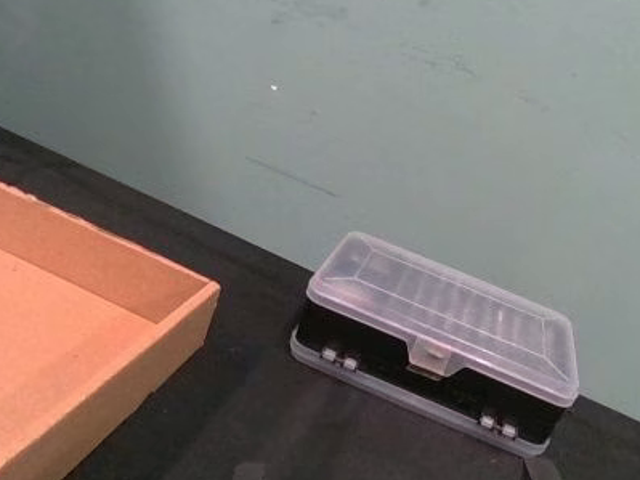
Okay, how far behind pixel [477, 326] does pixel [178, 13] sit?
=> 14.9 inches
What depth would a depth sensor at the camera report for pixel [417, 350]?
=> 13.2 inches
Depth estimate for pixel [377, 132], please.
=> 27.2 inches
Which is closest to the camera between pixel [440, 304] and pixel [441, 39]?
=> pixel [440, 304]
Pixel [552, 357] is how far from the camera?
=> 13.8 inches
